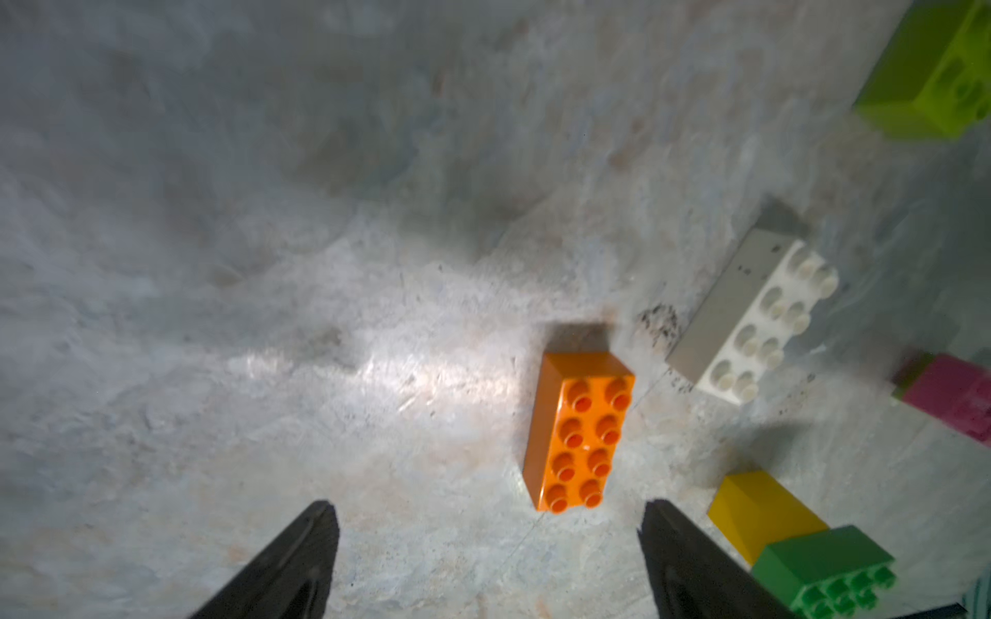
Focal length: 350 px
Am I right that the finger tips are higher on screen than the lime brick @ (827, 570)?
Yes.

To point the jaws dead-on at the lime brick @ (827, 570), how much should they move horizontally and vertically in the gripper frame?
0.159 m to the right, 0.085 m down.

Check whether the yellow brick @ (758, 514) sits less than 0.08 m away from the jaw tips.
No.

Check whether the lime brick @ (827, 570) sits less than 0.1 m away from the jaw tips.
No.

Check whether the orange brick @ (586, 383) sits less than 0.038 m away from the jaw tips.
No.

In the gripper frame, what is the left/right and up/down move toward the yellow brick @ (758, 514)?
0.145 m to the right, 0.085 m down.

